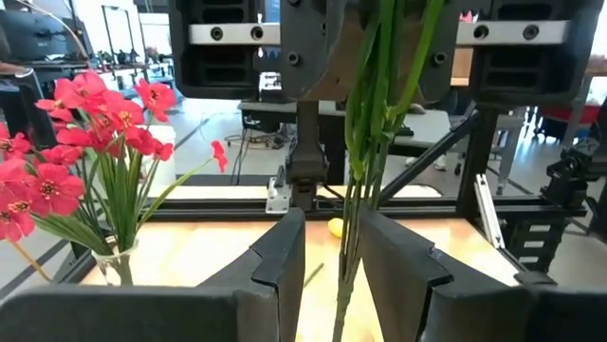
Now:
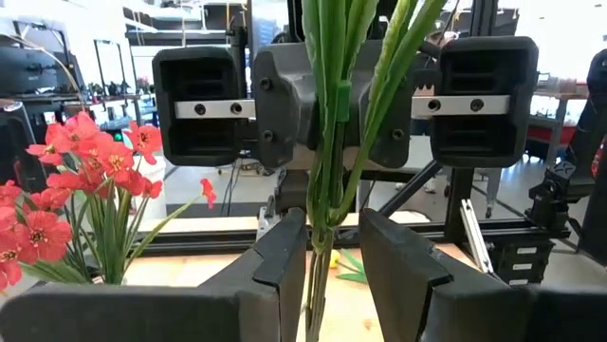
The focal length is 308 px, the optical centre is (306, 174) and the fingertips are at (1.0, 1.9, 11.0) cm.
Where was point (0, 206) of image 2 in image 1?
[11, 158]
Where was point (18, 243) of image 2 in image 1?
[30, 195]
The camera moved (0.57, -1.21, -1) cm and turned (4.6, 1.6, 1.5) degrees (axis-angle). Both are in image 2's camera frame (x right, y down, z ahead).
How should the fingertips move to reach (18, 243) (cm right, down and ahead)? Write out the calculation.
Match in image 1: (30, 195)
Lens distortion: small, but there's too little parallax to triangulate reliably
Estimated depth ≈ 20.7 cm
Right of the camera ≈ -19.6 cm
Down from the camera ≈ 4.7 cm
Offset = (right, down, depth) − fingertips = (-19.6, 4.7, 20.7) − (1.0, 1.9, 11.0) = (-20.6, 2.8, 9.7) cm
Would the fingertips close on that exact spot? no
